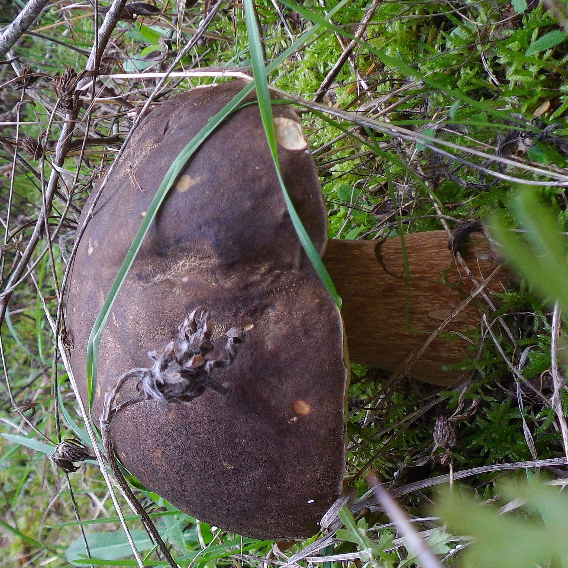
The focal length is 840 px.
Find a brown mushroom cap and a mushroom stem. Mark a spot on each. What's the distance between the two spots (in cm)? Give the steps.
Brown mushroom cap: pixel (241, 286), depth ≈ 20.9 cm
Mushroom stem: pixel (412, 302), depth ≈ 25.4 cm
Difference in the image plane ≈ 5.4 cm
Depth difference = 25.4 − 20.9 = 4.5 cm
Straight-line distance = √(difference in the image plane² + depth difference²) = √(5.4² + 4.5²) = 7.0 cm
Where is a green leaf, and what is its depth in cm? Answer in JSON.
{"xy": [271, 129], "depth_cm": 20.3}
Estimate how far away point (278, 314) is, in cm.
20.6
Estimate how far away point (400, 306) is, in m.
0.253
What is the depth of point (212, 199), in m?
0.210
